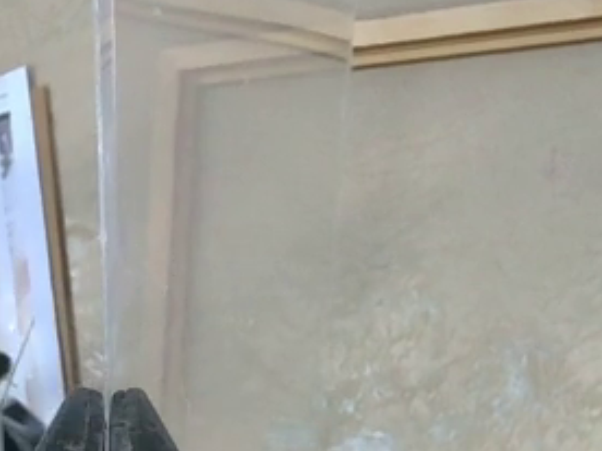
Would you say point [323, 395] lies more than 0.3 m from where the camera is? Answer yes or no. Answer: yes
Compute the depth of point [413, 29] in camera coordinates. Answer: 0.527 m from the camera.
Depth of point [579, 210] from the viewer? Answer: 0.492 m or so.
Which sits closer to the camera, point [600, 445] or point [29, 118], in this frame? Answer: Going with point [600, 445].
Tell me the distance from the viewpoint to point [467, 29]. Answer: Maybe 0.520 m.
